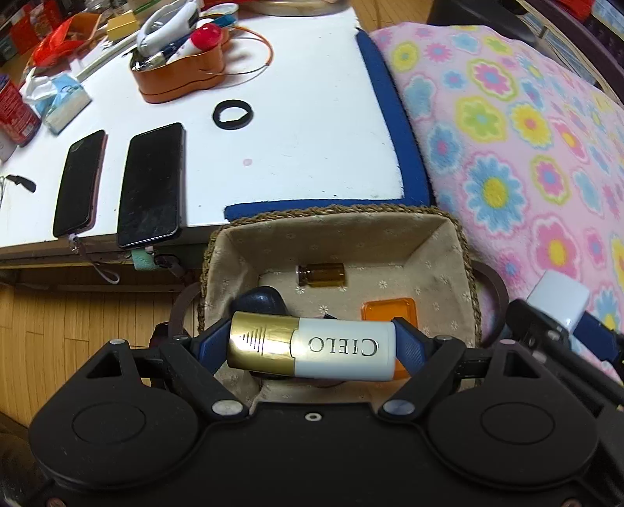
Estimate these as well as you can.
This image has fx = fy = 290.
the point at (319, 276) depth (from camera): 30.8 cm
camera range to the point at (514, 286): 20.6 cm
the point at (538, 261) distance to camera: 20.0 cm
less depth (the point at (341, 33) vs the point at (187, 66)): the point at (187, 66)
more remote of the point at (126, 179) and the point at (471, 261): the point at (126, 179)
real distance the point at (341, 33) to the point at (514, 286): 48.1 cm
